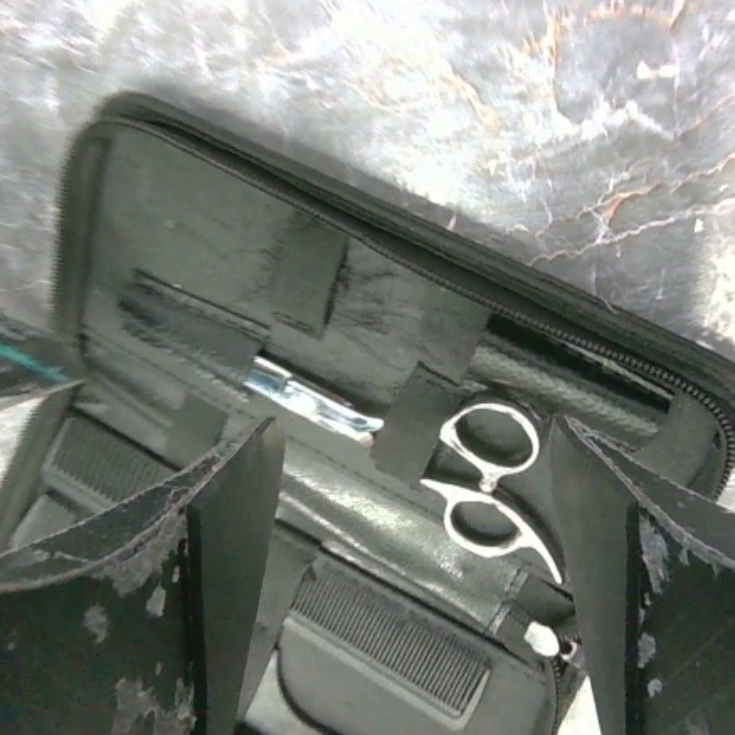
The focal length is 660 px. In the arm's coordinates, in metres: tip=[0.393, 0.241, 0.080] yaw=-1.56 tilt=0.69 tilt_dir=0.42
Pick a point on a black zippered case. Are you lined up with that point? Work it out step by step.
Black zippered case: at (216, 259)
Spot straight below the gripper: (467, 375)
Offset right in the image: about -0.083 m
Offset up in the image: about 0.032 m
Image right, in the arm's axes = (cos(yaw), sin(yaw)) = (cos(-1.56), sin(-1.56)) = (0.011, -1.000)
Image up, in the arm's axes = (-sin(yaw), cos(yaw)) = (1.000, 0.011)
Move = offset right * image right + offset up * image up = -0.083 * (0.011, -1.000) + 0.032 * (1.000, 0.011) = (0.031, 0.083) m
New position = tip + move = (0.393, 0.241) + (0.031, 0.083) = (0.424, 0.324) m
Distance to move = sqrt(0.031^2 + 0.083^2) = 0.089 m
Lined up (within 0.02 m)? 0.089 >= 0.02, so no
